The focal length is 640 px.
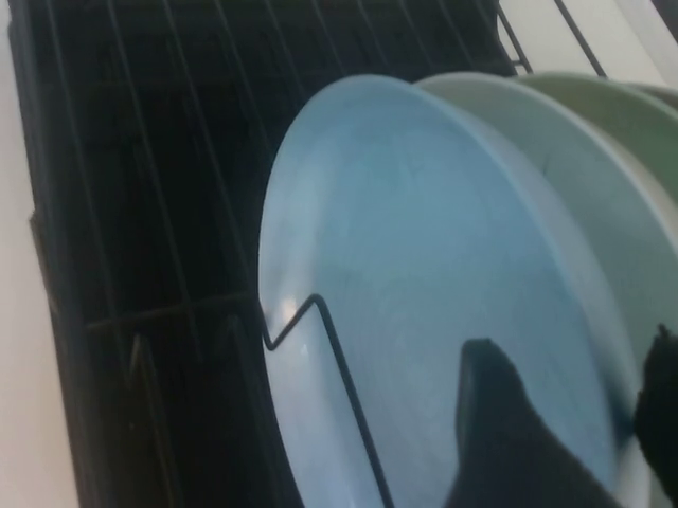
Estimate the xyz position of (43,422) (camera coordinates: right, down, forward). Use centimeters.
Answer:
(-12.1, 6.8, 27.2)

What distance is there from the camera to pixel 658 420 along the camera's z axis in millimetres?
113

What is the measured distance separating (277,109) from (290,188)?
125 mm

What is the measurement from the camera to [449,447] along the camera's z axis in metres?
0.19

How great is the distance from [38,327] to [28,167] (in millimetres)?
85

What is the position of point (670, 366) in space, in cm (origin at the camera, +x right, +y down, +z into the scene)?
(5.8, 1.8, 11.0)

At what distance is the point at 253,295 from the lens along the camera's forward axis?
29.6 cm

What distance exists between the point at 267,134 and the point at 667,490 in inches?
10.67

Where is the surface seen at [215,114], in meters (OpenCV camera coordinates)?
(-0.061, -0.078, 0.339)

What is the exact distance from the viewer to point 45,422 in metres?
0.27

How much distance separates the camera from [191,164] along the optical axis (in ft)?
1.05

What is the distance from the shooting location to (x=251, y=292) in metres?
0.30

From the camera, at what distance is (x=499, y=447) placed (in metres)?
0.08

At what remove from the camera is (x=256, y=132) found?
341 mm

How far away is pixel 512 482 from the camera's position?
0.227ft

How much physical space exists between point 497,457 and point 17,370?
0.844 feet
